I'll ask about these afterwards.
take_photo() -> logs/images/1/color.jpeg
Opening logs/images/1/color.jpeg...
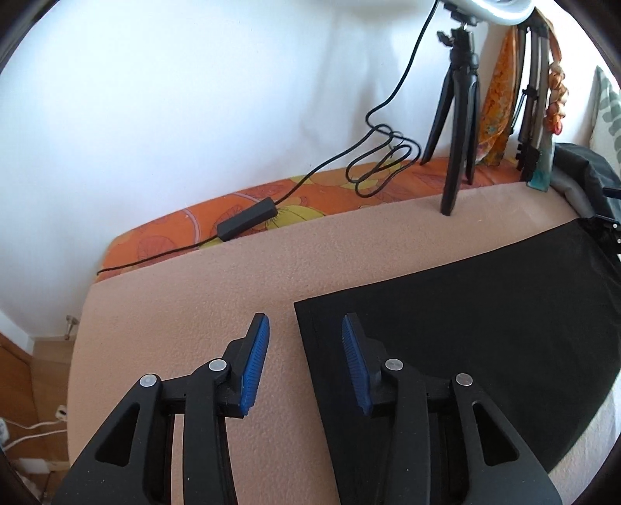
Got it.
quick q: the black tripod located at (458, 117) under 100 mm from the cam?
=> No.
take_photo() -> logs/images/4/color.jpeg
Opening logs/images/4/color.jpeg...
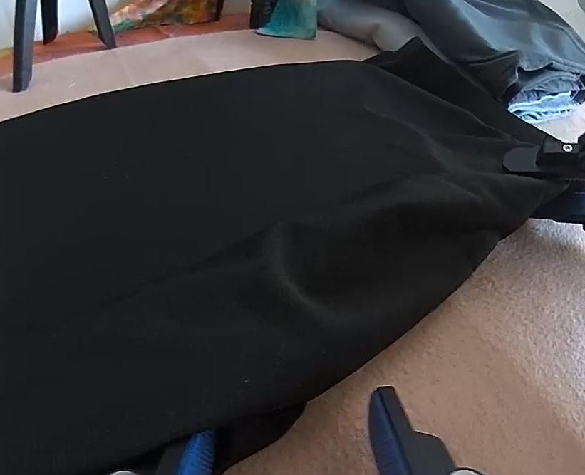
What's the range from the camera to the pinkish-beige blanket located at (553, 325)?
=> 173 mm, roughly.
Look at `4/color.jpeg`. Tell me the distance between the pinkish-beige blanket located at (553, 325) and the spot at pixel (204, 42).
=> approx 337 mm
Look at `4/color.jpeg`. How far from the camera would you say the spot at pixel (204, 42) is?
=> It's roughly 349 mm from the lens.
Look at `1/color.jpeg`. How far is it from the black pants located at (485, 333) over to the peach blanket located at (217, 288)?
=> Looks like 239 mm.
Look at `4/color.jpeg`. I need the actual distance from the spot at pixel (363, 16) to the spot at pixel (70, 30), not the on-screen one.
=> Just about 292 mm.
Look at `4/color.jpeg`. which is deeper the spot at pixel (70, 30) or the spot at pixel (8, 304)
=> The spot at pixel (70, 30), it's more distant.
